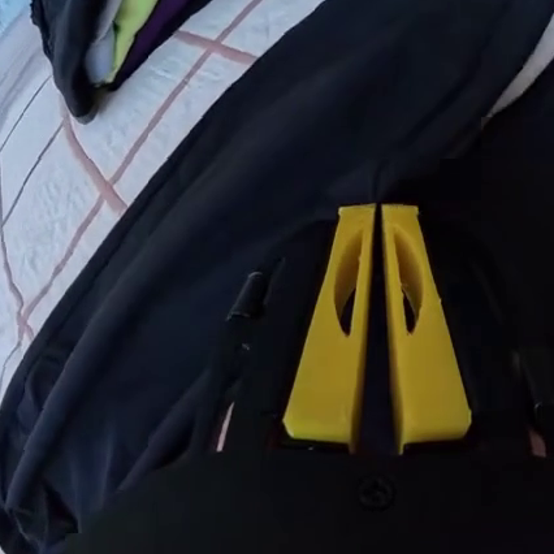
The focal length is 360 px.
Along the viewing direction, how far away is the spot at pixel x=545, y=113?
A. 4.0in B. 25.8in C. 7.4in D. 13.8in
C.
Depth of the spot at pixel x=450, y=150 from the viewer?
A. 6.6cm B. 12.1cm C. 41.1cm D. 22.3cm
D.
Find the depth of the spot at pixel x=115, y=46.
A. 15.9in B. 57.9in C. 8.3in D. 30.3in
A.
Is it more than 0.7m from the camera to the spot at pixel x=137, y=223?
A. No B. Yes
A.
